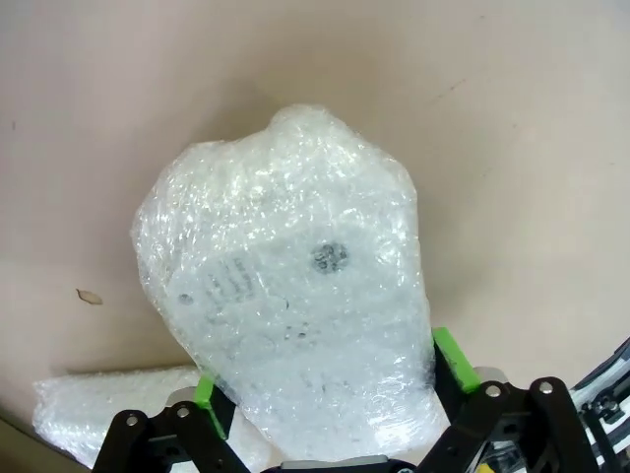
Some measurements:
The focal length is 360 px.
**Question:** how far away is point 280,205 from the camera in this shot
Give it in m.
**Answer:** 0.086 m

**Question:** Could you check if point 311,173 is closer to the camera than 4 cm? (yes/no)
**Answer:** No

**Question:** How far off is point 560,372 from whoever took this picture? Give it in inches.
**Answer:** 8.5 in

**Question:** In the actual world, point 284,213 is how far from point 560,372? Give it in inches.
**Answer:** 10.2 in

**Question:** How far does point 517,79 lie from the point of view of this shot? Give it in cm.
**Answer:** 10.9 cm

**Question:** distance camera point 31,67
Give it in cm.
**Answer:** 10.1 cm

